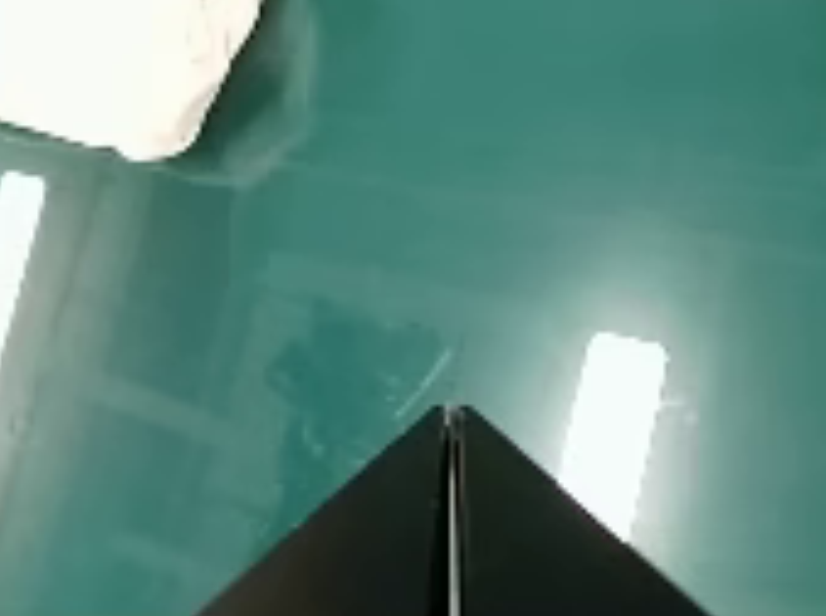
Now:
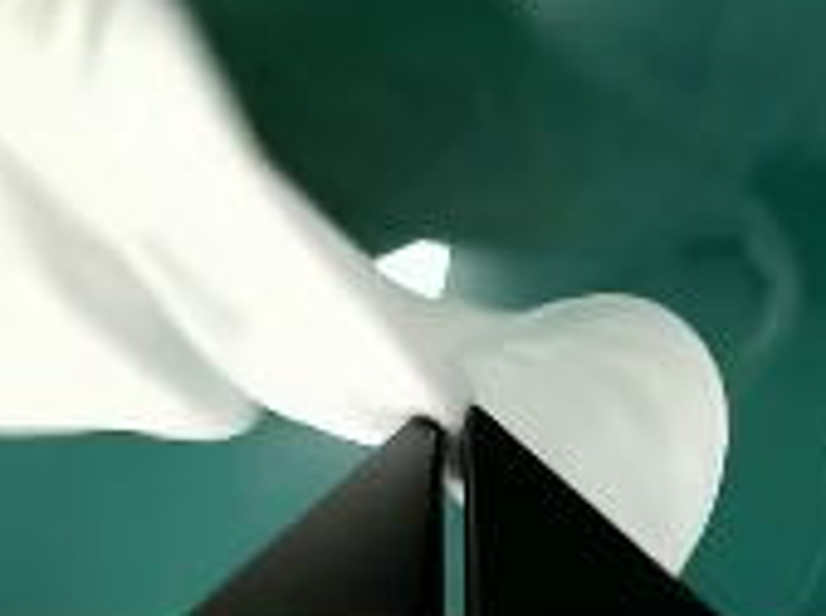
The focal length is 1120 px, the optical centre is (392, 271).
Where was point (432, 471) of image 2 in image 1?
on the gripper
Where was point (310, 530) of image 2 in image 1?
on the gripper
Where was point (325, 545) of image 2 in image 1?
on the gripper
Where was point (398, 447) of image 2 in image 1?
on the gripper
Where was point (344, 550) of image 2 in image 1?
on the gripper
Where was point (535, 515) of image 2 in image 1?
on the gripper
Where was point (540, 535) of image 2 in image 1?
on the gripper
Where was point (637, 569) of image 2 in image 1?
on the gripper
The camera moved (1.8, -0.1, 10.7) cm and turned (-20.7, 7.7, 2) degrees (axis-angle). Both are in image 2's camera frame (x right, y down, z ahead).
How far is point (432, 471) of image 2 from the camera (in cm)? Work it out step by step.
Match in image 1: it moves with the camera, so can't triangulate
Estimated depth ~ 14.1 cm
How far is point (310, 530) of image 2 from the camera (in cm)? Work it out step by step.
Match in image 1: it moves with the camera, so can't triangulate
Estimated depth ~ 12.3 cm
